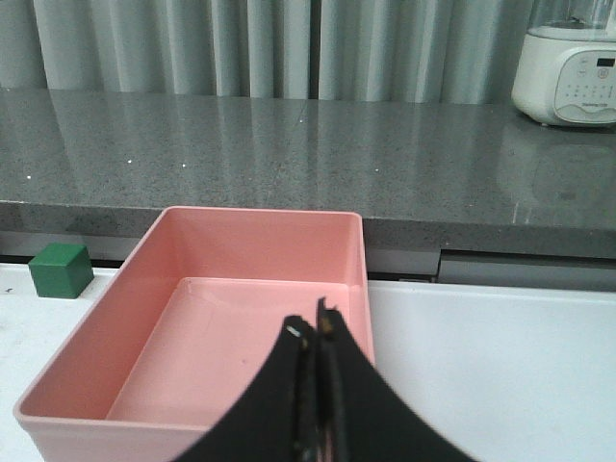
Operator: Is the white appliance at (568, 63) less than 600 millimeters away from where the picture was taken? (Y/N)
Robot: N
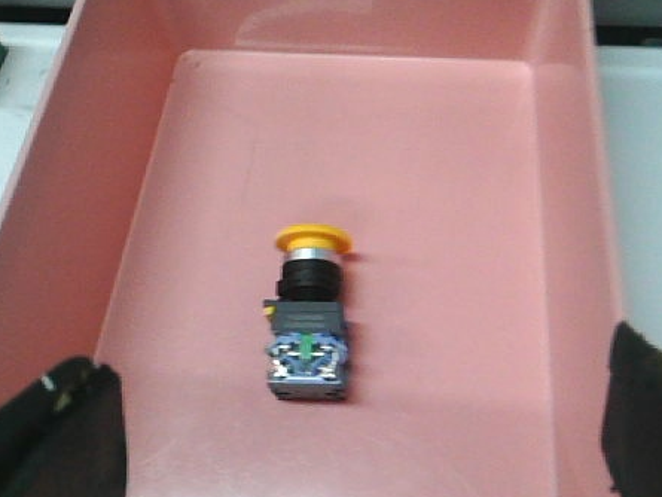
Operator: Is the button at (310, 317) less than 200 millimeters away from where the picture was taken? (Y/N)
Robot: N
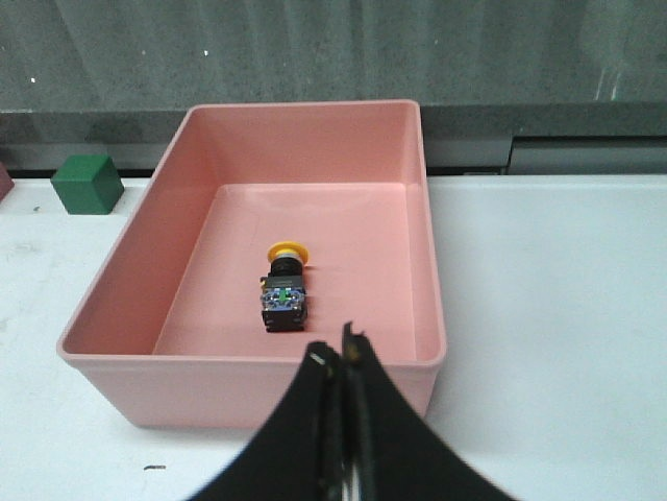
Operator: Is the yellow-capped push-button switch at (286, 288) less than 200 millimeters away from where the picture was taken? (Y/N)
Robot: N
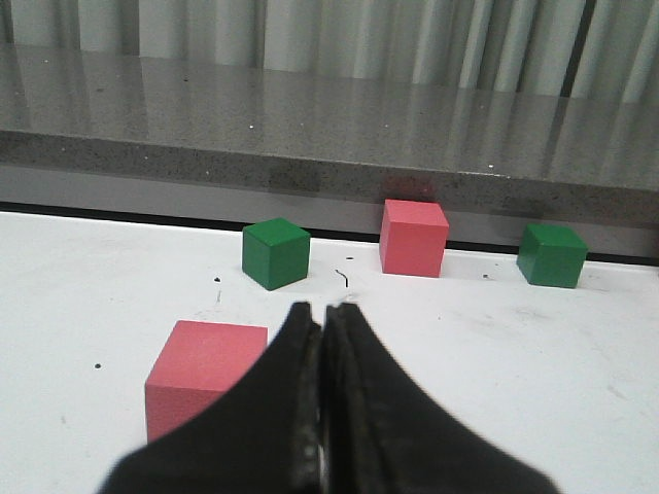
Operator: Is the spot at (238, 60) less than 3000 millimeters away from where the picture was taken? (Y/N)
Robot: Y
